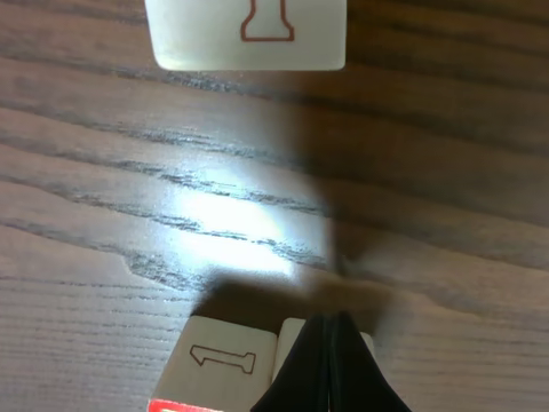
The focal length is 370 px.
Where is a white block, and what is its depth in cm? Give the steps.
Position in the image: (214, 34)
Opposite edges: (151, 35), (344, 35)
Apparent size = 344 − 151 = 193 px
Real size ≈ 3.0 cm
Distance = focal length × real size ÷ apparent size = 370 × 3.0 ÷ 193 = 5.8 cm
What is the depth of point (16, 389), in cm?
13.5
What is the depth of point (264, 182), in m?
0.099
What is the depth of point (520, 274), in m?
0.111
